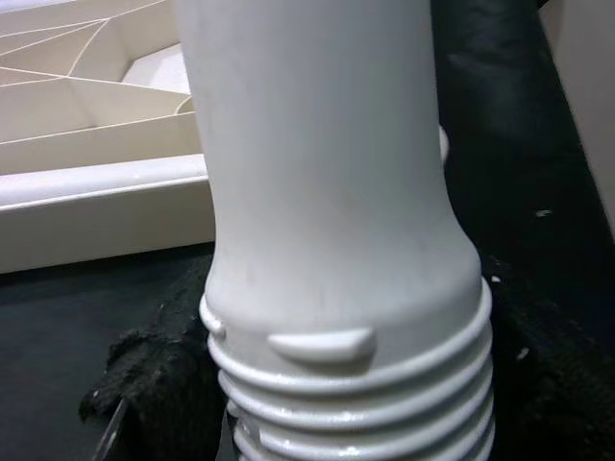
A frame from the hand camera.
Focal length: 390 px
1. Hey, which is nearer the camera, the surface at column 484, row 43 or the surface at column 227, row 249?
surface at column 227, row 249
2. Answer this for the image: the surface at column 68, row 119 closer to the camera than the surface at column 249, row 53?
Nope
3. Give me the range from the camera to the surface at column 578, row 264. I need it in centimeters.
14
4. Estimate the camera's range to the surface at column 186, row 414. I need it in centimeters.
6
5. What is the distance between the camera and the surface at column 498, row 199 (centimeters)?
16
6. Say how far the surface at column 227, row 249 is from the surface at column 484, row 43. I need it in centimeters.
25
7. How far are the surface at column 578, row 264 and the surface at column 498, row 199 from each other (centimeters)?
4
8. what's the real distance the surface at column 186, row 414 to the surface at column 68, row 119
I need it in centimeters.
20
